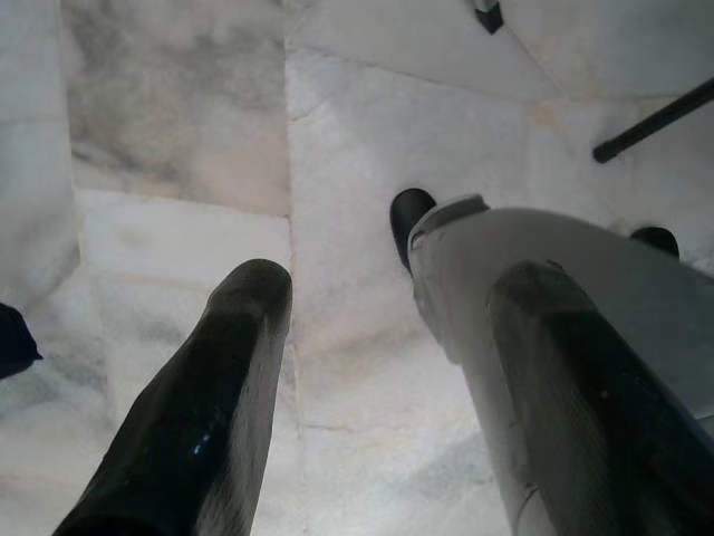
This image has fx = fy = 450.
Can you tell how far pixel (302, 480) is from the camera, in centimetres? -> 59.9
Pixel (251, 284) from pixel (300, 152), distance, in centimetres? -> 48.9
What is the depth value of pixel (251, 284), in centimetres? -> 8.4
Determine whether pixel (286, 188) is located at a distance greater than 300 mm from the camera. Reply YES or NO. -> YES
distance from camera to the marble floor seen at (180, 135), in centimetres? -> 54.9
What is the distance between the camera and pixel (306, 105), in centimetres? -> 54.4
